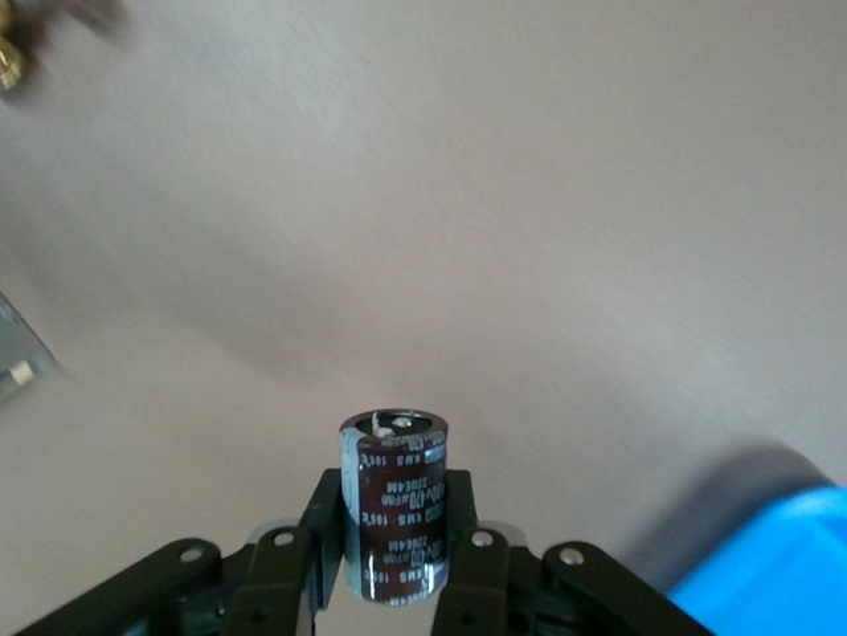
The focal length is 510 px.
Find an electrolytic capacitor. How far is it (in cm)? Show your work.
Location: (392, 505)
Edges: (394, 410), (394, 604)
Apparent size = 604 − 410 = 194 px
Real size ≈ 5.2 cm
Distance from the camera = focal length × real size / apparent size = 510 × 5.2 / 194 = 13.7 cm
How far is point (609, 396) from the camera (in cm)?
26.2
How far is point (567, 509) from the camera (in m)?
0.274
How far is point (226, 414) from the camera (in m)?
0.263
